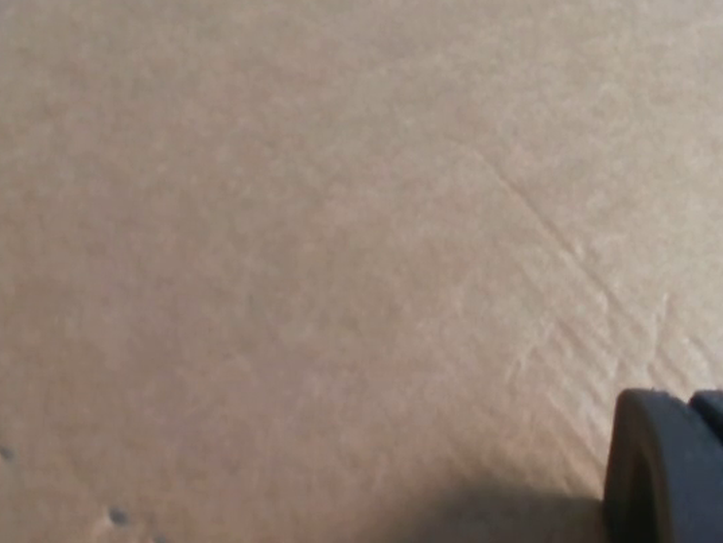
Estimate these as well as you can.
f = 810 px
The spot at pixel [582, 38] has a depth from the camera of 19.2 cm.
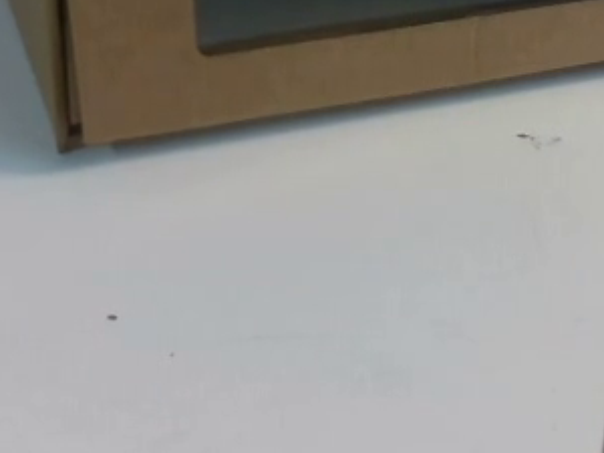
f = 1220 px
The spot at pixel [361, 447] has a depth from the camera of 28.6 cm.
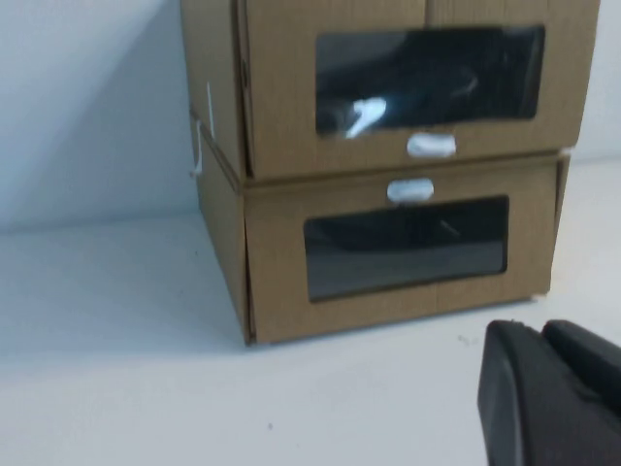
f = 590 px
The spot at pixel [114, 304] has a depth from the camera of 44.6 cm.
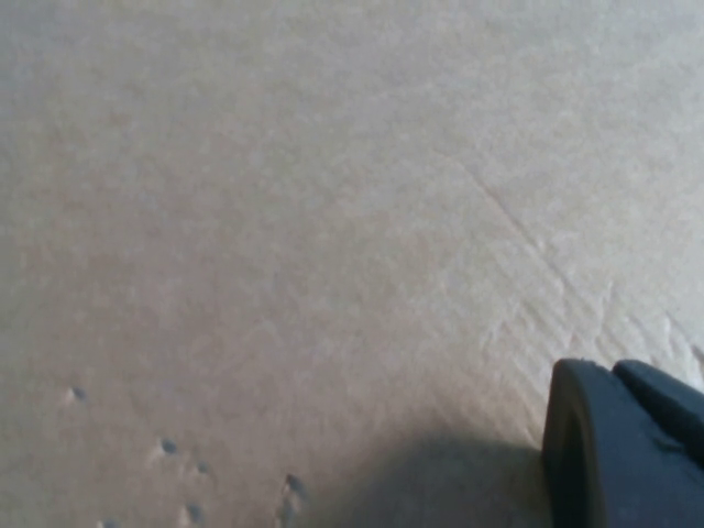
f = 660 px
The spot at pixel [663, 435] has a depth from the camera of 9.1 cm.
